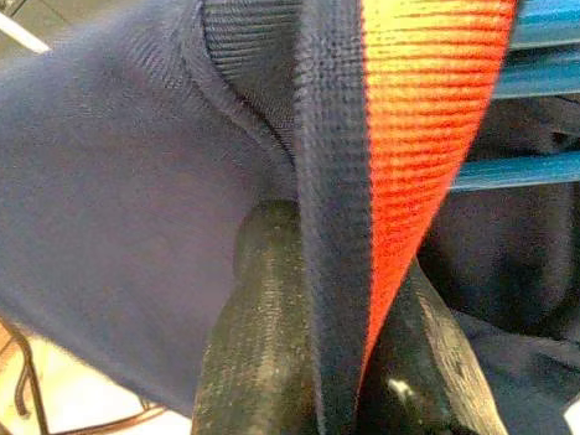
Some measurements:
The surface at column 114, row 97 lies at a distance from the surface at column 462, row 357 of about 68 millimetres.
The surface at column 114, row 97 sits 86 millimetres from the camera.
Looking through the camera, the surface at column 462, row 357 is about 63 millimetres away.
The camera is separated from the surface at column 461, row 61 by 62 millimetres.
Checking the surface at column 153, row 243 against the surface at column 238, row 159, the one with less depth is the surface at column 238, row 159.
